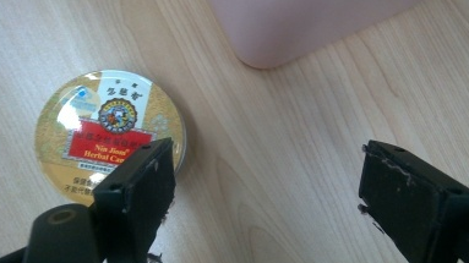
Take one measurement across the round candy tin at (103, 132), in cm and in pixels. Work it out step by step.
Actual span ≈ 6.9 cm
Edges: (38, 158), (174, 105)
Span in the image = √((174 − 38)² + (158 − 105)²) = 146 px
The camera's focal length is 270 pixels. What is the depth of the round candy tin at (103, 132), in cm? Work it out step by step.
Distance = focal length × actual span ÷ span in the image = 270 × 6.9 ÷ 146 = 12.8 cm
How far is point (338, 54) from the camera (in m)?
0.178
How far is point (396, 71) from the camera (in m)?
0.184
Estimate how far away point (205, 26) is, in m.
0.166
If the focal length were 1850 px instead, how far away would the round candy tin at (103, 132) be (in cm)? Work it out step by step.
Distance = focal length × actual span ÷ span in the image = 1850 × 6.9 ÷ 146 = 87.4 cm
